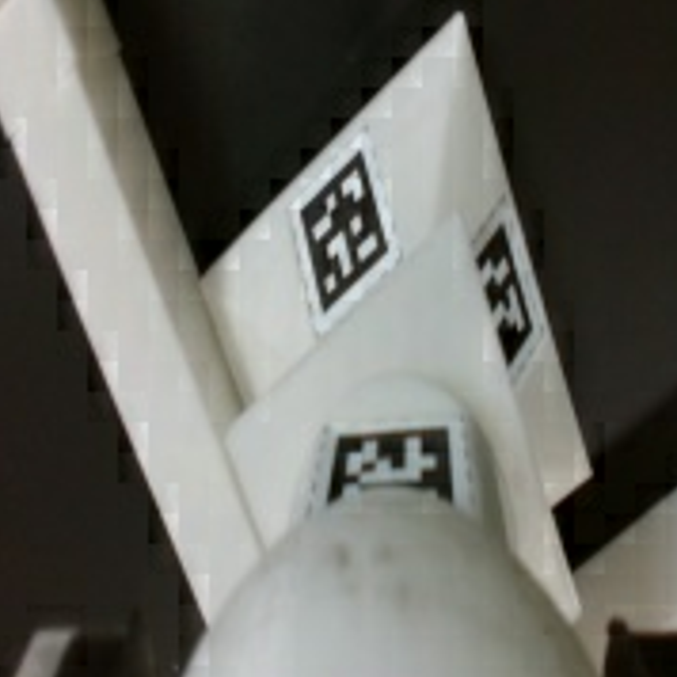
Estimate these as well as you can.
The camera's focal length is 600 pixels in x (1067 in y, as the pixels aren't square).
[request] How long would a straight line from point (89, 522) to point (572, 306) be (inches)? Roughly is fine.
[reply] 6 in or so.
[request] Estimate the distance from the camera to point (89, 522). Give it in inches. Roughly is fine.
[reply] About 8 in.
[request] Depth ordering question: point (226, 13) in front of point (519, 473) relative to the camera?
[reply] no
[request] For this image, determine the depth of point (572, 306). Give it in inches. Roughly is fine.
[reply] Point (572, 306) sits about 7 in away.
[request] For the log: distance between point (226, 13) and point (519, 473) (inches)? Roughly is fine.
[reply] roughly 4 in
